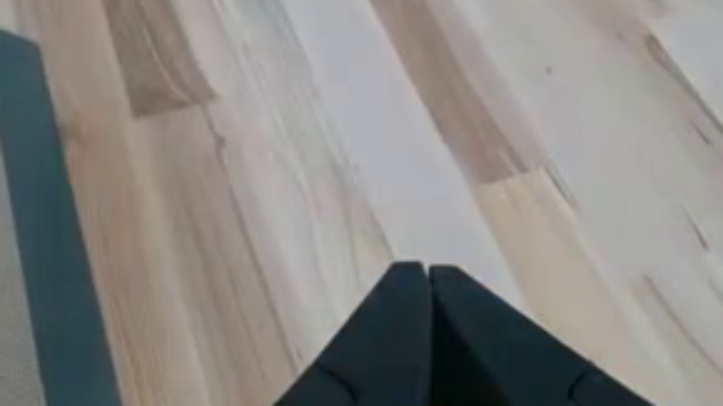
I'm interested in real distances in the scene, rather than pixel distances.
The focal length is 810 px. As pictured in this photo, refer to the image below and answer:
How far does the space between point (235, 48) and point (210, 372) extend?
16.4 cm

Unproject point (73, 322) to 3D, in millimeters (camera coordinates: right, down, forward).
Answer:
(-112, 46, 316)

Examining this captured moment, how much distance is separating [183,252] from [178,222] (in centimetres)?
1.5

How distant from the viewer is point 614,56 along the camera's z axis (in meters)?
0.405

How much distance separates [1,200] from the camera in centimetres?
34.4

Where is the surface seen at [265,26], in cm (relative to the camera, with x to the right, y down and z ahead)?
(-4.9, -8.9, 40.4)

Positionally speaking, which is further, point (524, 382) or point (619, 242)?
point (619, 242)

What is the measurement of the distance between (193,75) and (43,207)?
9.4 centimetres

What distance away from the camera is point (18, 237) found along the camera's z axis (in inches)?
13.18

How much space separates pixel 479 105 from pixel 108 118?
0.569 feet

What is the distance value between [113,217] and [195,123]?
5.9 cm

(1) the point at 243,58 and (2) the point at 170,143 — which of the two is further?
(1) the point at 243,58

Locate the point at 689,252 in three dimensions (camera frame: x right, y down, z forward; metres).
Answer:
(0.139, 0.021, 0.346)

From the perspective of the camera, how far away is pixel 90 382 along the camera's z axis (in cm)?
30.4

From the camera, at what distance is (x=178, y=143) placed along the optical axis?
14.33 inches

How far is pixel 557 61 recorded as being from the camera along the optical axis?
40.1 centimetres

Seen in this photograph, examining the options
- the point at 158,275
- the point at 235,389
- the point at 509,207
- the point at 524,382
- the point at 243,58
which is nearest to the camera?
the point at 524,382

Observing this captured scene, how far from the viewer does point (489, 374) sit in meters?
0.074

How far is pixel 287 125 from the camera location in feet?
1.221

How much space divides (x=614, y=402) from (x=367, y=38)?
0.349m

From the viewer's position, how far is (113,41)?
1.291 feet

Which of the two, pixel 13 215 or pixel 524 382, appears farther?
pixel 13 215

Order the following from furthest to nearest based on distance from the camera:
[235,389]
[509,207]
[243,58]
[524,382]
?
[243,58] → [509,207] → [235,389] → [524,382]
